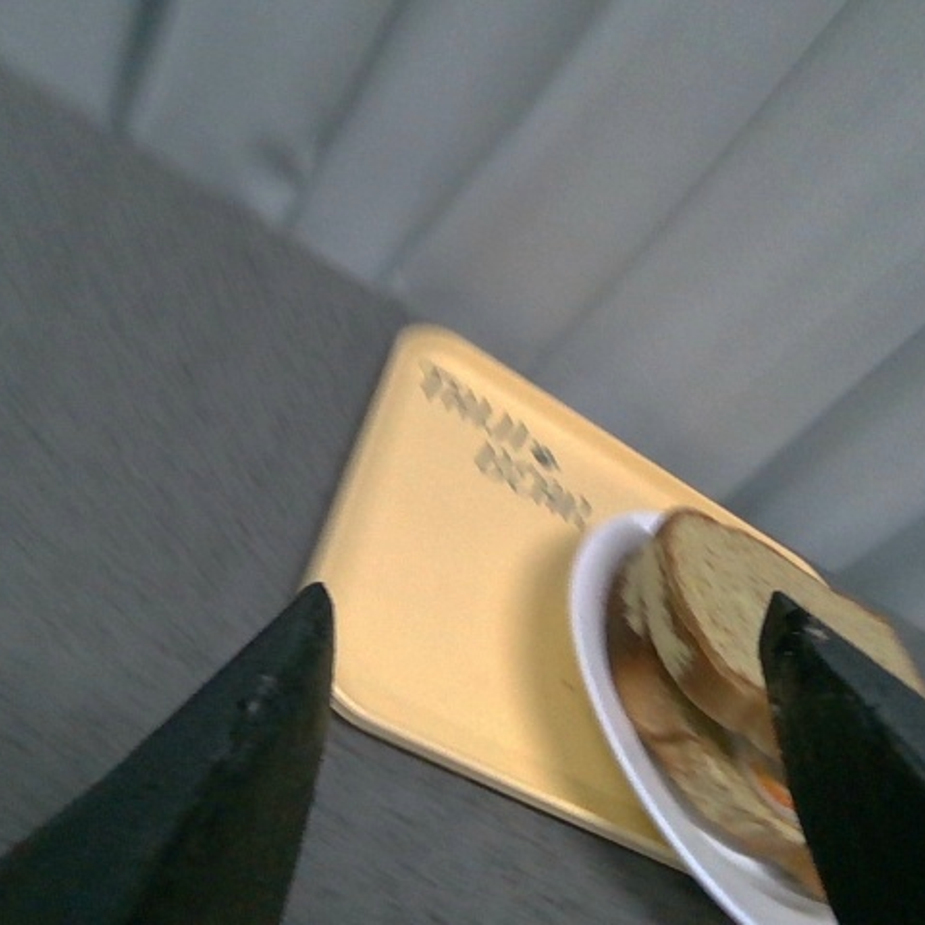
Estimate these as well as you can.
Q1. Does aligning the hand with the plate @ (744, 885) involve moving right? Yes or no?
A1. Yes

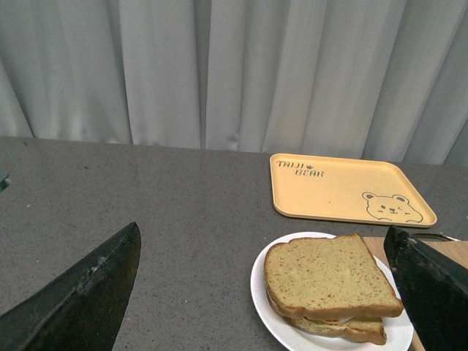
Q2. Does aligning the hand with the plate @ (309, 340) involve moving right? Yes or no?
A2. Yes

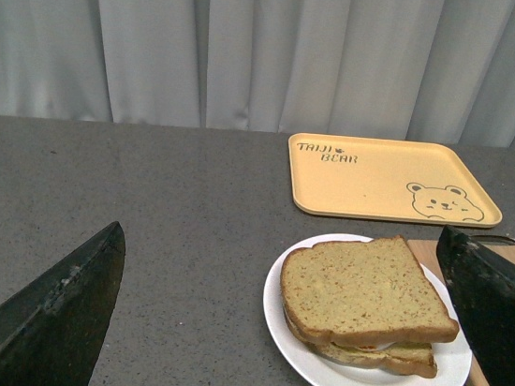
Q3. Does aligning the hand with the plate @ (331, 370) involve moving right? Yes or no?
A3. Yes

